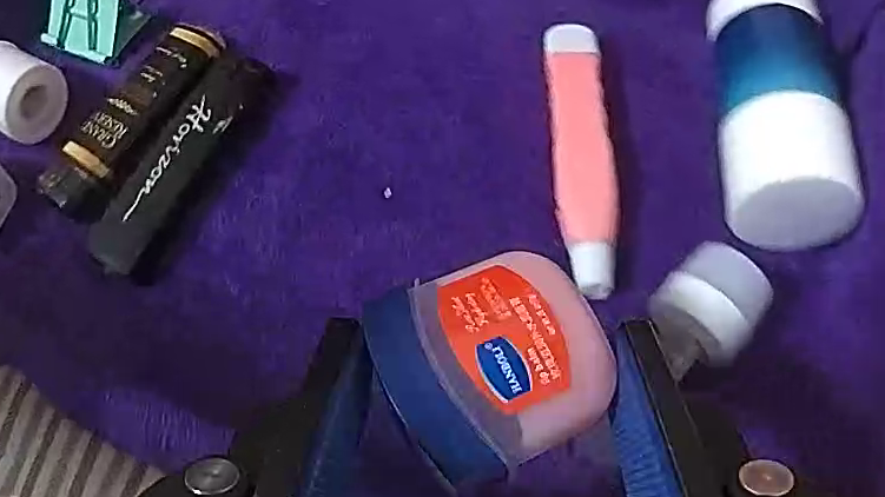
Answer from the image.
If a grayscale depth render shows close things white and distant things black, which would be whiter, the green binder clip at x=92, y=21 or the small white cap at x=720, y=292? Format: JSON
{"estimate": "the small white cap"}
Is it correct to say that the small white cap at x=720, y=292 sits farther from the camera than the green binder clip? Format: JSON
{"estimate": "no"}
Is pulling the pink tube to the right in the photo a way to move it away from the green binder clip? Format: JSON
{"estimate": "yes"}
After swapping the green binder clip with the small white cap at x=720, y=292, is the small white cap at x=720, y=292 on the right or left side of the green binder clip, as seen by the camera? Format: JSON
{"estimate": "left"}
Taking error as where the robot ended minus where it should be, in image x increasing rightward: if it should be at the pink tube but ended at the small white cap at x=720, y=292, is the error positive or negative? Format: JSON
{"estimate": "positive"}
